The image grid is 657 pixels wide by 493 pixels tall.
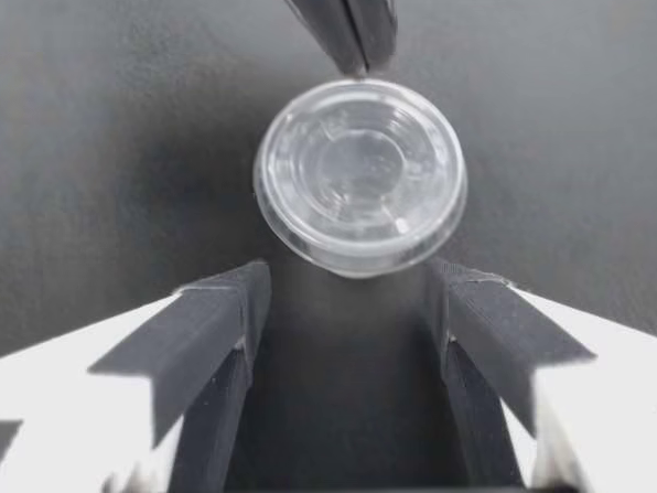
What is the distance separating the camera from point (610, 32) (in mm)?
195

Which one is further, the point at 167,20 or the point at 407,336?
the point at 167,20

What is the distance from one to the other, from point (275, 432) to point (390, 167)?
64 millimetres

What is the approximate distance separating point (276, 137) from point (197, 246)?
0.037 m

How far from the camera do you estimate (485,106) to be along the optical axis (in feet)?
0.610

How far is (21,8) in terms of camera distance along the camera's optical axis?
0.658 ft

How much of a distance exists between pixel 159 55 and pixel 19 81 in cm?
3.8

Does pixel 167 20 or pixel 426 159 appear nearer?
pixel 426 159

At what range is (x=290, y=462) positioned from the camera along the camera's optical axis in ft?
0.501

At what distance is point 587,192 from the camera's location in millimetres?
176

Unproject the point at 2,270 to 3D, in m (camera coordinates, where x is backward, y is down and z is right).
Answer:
(-0.170, 0.006, -0.078)

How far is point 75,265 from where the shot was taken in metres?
0.170

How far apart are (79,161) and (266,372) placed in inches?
2.90

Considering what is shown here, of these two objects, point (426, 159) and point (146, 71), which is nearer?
point (426, 159)

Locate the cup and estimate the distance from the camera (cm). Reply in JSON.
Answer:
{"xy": [358, 174], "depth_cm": 15.4}

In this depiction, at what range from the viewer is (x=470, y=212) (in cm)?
17.4

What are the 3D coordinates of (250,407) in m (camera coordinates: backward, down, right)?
(-0.157, 0.036, -0.017)

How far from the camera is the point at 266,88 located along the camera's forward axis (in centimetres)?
18.9
